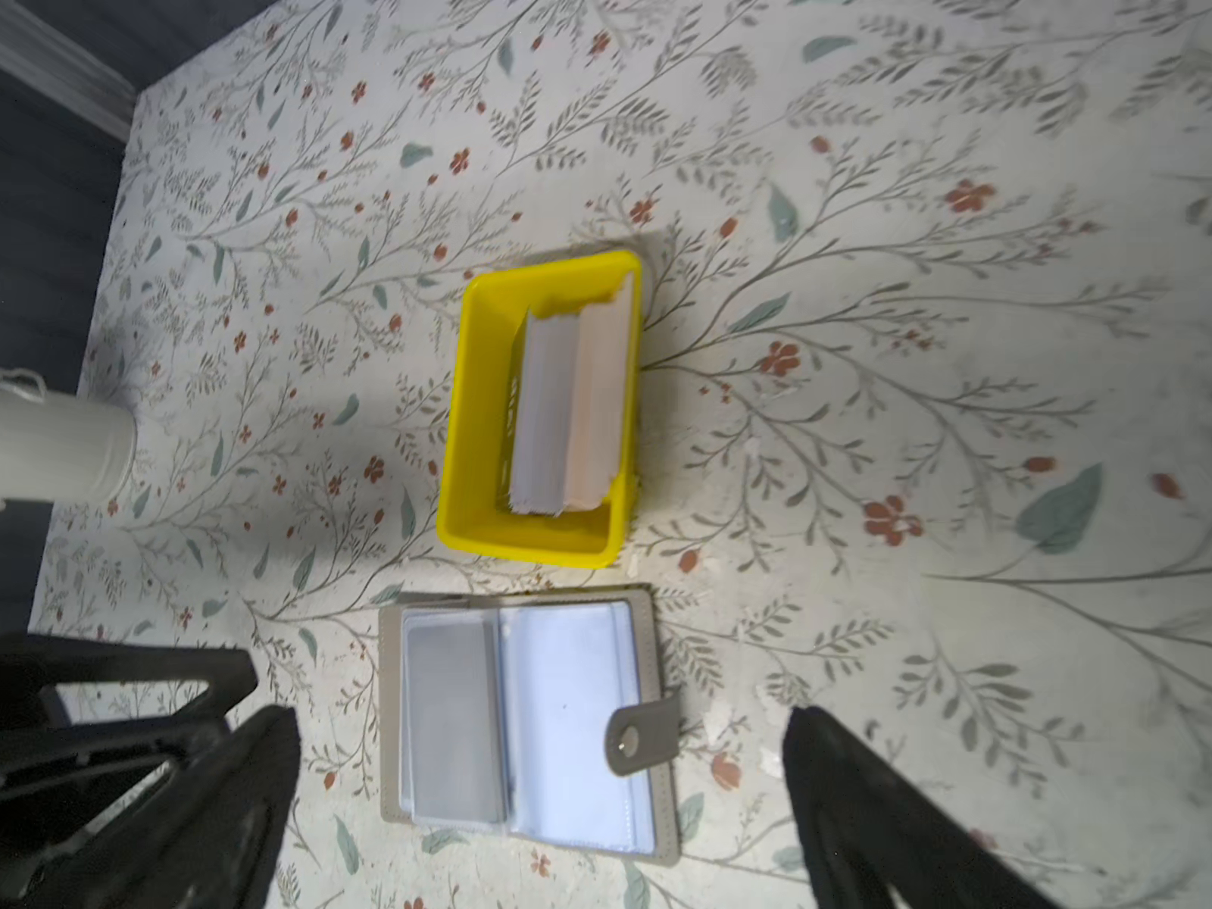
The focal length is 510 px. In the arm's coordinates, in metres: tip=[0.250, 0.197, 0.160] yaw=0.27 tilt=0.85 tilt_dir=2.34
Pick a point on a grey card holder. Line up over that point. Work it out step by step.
Grey card holder: at (526, 724)
Spot straight below the gripper: (701, 646)
Error right in the picture ≈ -0.084 m
Error up in the picture ≈ -0.036 m
Picture right, in the arm's axes = (cos(yaw), sin(yaw)) = (cos(0.27), sin(0.27)) = (0.964, 0.267)
Picture up, in the arm's axes = (-sin(yaw), cos(yaw)) = (-0.267, 0.964)
Move = error right × picture right + error up × picture up = -0.084 × (0.964, 0.267) + (-0.036) × (-0.267, 0.964) = (-0.071, -0.057) m
Goal = tip + move = (0.250, 0.197) + (-0.071, -0.057) = (0.179, 0.140) m
Distance to move = √((-0.071)² + (-0.057)²) = 0.091 m
Lined up before the move (within 0.02 m)? 0.091 ≥ 0.02, so no
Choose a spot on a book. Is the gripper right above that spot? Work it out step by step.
Book: at (562, 410)
Spot straight below the gripper: (701, 646)
Error right in the picture ≈ -0.043 m
Error up in the picture ≈ 0.095 m
Picture right, in the arm's axes = (cos(yaw), sin(yaw)) = (cos(0.27), sin(0.27)) = (0.964, 0.267)
Picture up, in the arm's axes = (-sin(yaw), cos(yaw)) = (-0.267, 0.964)
Move = error right × picture right + error up × picture up = -0.043 × (0.964, 0.267) + 0.095 × (-0.267, 0.964) = (-0.067, 0.080) m
Goal = tip + move = (0.250, 0.197) + (-0.067, 0.080) = (0.183, 0.277) m
Distance to move = √((-0.067)² + 0.080²) = 0.104 m
Lined up (within 0.02 m)? 0.104 ≥ 0.02, so no
